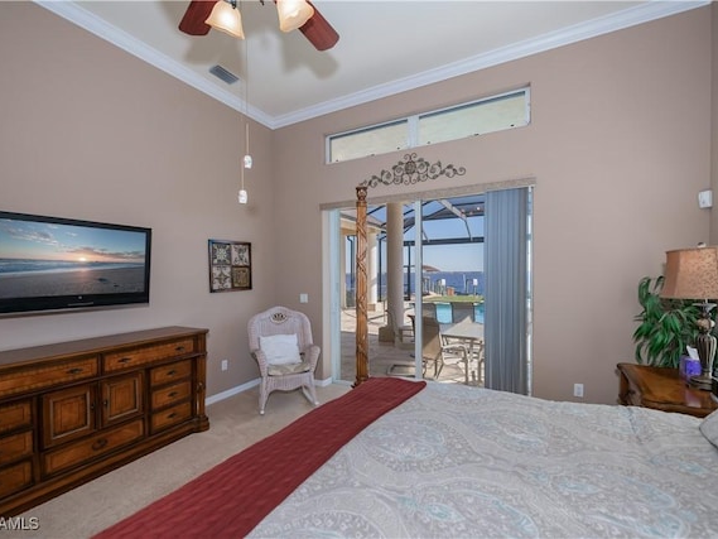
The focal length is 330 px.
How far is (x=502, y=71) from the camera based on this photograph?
323 centimetres

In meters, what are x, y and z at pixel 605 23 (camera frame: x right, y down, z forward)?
(2.05, -2.05, 2.79)

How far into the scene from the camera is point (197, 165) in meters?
3.57

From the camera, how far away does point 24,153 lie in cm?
235

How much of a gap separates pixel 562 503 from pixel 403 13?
3.25m

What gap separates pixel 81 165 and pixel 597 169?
4.27m

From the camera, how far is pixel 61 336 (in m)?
2.52

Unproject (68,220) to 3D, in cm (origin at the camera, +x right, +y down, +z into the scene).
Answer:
(-217, -37, 247)

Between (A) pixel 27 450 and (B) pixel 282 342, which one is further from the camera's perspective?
(B) pixel 282 342

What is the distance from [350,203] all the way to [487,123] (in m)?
1.70

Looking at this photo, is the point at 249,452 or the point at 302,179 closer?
the point at 249,452

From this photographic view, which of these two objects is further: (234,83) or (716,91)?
(234,83)

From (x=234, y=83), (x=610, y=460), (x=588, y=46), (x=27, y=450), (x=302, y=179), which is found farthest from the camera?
(x=302, y=179)

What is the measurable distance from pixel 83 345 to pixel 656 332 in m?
3.98

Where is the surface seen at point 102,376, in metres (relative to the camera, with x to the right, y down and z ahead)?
(-1.81, 0.75, 2.33)

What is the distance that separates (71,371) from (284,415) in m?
1.81

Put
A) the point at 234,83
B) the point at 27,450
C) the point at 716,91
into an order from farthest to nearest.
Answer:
the point at 234,83, the point at 716,91, the point at 27,450

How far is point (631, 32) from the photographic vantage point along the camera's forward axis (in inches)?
108

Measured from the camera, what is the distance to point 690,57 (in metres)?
2.56

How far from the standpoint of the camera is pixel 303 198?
434cm

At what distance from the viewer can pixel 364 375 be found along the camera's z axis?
9.85 ft

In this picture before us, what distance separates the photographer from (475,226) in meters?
3.53

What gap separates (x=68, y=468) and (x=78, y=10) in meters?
3.37
